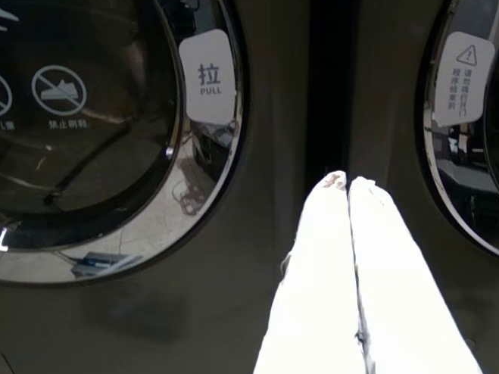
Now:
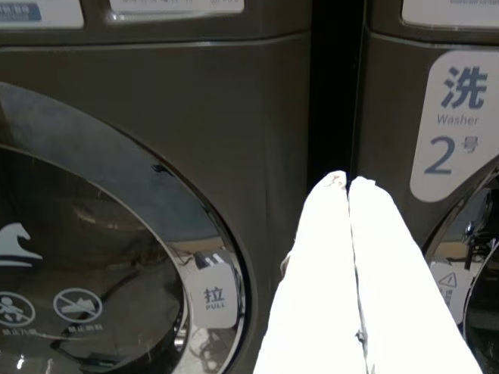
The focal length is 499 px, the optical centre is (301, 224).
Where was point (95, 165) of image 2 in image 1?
out of view
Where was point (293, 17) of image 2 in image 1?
out of view
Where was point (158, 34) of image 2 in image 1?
out of view
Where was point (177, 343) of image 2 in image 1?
[169, 147]
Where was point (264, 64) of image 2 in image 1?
out of view
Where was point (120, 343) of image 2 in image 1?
[107, 148]
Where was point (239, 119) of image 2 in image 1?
out of view
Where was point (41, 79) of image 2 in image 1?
out of view
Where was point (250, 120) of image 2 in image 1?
out of view
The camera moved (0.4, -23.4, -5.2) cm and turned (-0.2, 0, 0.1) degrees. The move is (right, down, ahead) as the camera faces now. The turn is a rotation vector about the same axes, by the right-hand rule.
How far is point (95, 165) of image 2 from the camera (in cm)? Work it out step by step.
In image 1: out of view, so can't triangulate
Depth ≈ 45.4 cm
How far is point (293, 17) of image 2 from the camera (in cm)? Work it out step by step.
In image 1: out of view, so can't triangulate
Depth ≈ 40.1 cm
